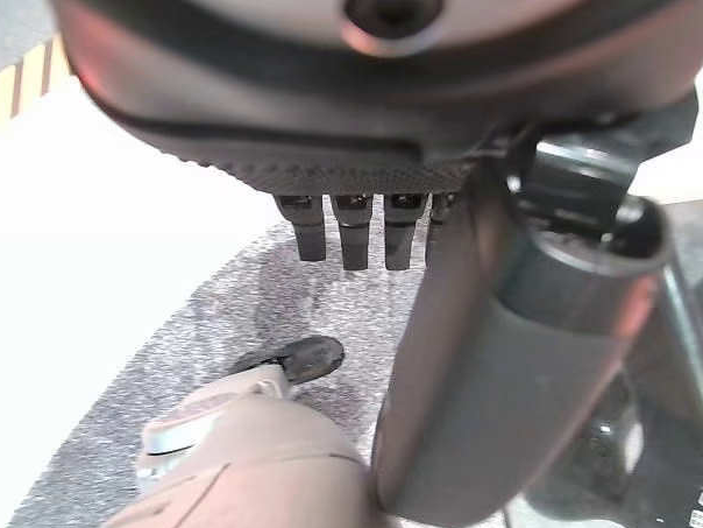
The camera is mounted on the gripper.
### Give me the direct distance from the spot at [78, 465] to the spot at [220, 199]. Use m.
0.455 m

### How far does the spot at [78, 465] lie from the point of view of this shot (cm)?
52.1 cm

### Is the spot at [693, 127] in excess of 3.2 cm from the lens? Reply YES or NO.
YES

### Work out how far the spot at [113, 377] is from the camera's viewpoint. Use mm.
553 mm

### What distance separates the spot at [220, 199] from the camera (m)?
0.618 m

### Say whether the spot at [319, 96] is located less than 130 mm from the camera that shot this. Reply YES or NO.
YES

